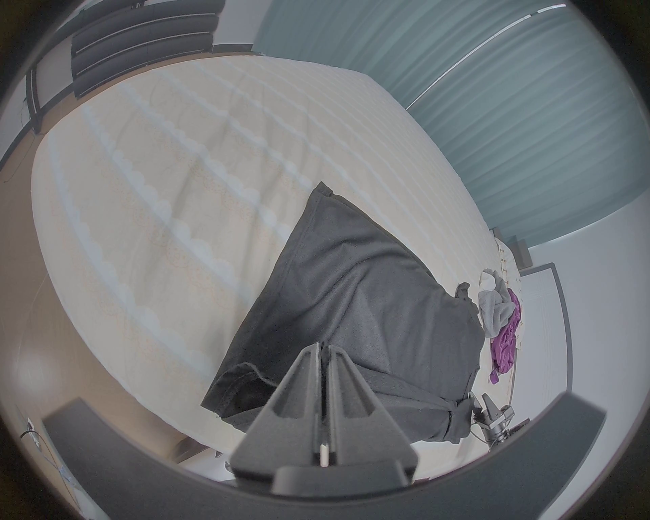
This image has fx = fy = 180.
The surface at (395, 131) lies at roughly 513mm from the camera.
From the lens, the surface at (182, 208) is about 139mm away.
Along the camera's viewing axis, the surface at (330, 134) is 295mm out.
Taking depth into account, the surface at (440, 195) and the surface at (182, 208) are 684mm apart.
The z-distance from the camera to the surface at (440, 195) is 519mm.
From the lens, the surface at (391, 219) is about 302mm away.
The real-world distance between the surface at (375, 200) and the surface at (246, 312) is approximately 266mm.
